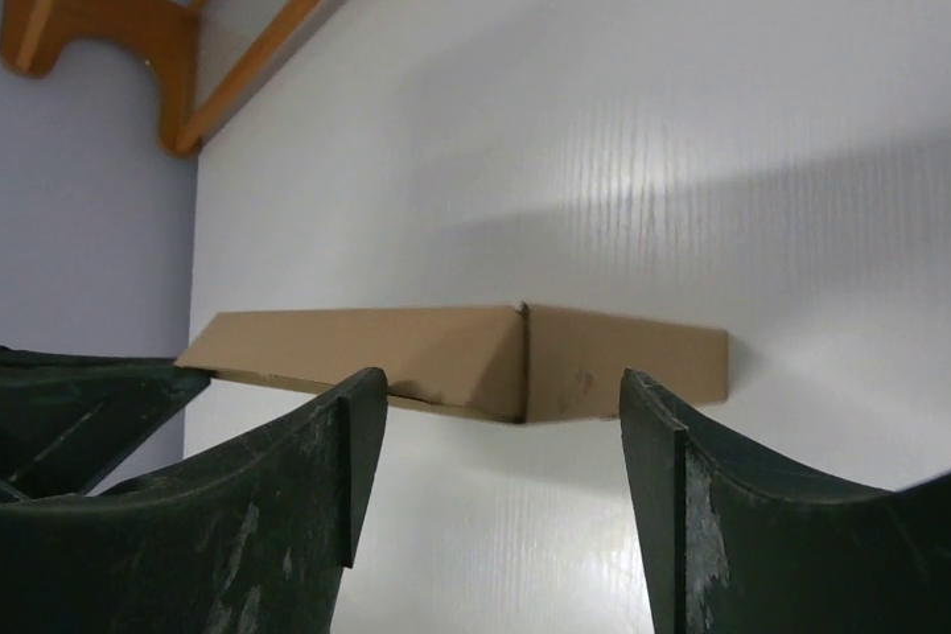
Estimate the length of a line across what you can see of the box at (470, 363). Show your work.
Physical size ~ 24.4 cm
Edges: (177, 363), (727, 363)
Size in the image = 727 - 177 = 550 px
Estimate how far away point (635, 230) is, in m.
0.271
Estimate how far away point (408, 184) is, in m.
0.388
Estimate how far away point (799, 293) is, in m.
0.222
